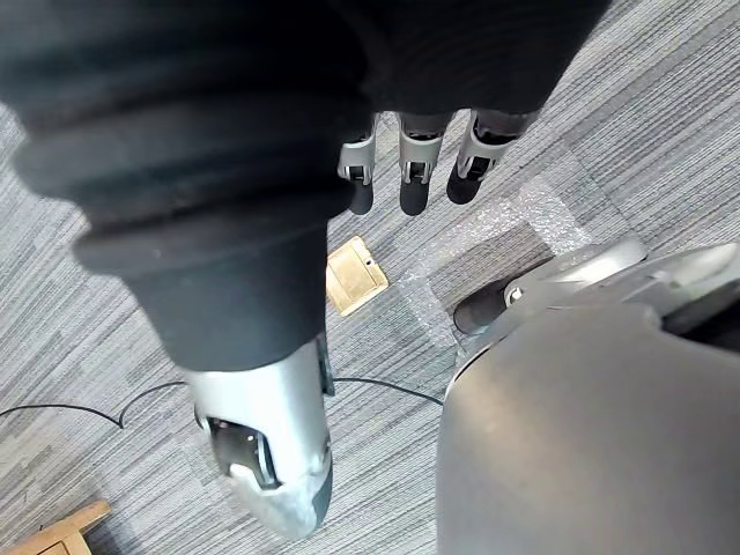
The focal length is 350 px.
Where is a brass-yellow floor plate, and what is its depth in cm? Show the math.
Pixel: (355, 278)
Endpoints: (334, 252), (366, 301)
Apparent span = √((366 - 334)² + (301 - 252)²) = 59 px
Physical span ≈ 10.6 cm
Depth = focal length × physical span / apparent span = 350 × 10.6 / 59 = 62.9 cm
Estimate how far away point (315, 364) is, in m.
0.07
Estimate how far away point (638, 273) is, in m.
0.15
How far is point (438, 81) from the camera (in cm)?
6.4
